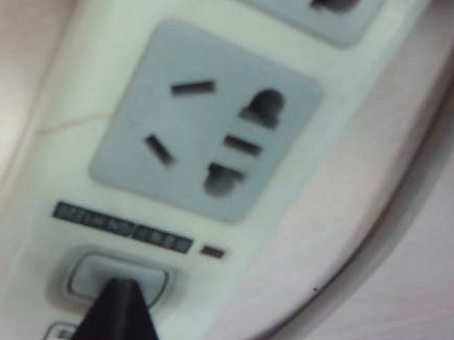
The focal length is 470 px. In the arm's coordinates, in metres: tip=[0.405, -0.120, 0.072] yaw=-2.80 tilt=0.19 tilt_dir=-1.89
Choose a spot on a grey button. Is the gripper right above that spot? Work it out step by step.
Grey button: at (95, 267)
Where the gripper would land: (122, 275)
Offset right in the image ~ -0.005 m
Offset up in the image ~ 0.003 m
Image right, in the arm's axes = (cos(yaw), sin(yaw)) = (cos(-2.80), sin(-2.80)) = (-0.942, -0.335)
Image up, in the arm's axes = (-sin(yaw), cos(yaw)) = (0.335, -0.942)
Move = offset right * image right + offset up * image up = -0.005 * (-0.942, -0.335) + 0.003 * (0.335, -0.942) = (0.006, -0.001) m
New position = tip + move = (0.405, -0.120) + (0.006, -0.001) = (0.411, -0.121) m
Distance to move = sqrt(0.006**2 + (-0.001)**2) = 0.006 m
Lined up (within 0.02 m)? 0.006 < 0.02, so yes
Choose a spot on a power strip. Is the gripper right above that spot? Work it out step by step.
Power strip: at (248, 5)
Where the gripper would land: (122, 275)
Offset right in the image ~ 0.021 m
Offset up in the image ~ 0.057 m
Image right, in the arm's axes = (cos(yaw), sin(yaw)) = (cos(-2.80), sin(-2.80)) = (-0.942, -0.335)
Image up, in the arm's axes = (-sin(yaw), cos(yaw)) = (0.335, -0.942)
Move = offset right * image right + offset up * image up = 0.021 * (-0.942, -0.335) + 0.057 * (0.335, -0.942) = (-0.001, -0.061) m
New position = tip + move = (0.405, -0.120) + (-0.001, -0.061) = (0.404, -0.181) m
Distance to move = sqrt((-0.001)**2 + (-0.061)**2) = 0.061 m
Lined up (within 0.02 m)? 0.061 >= 0.02, so no
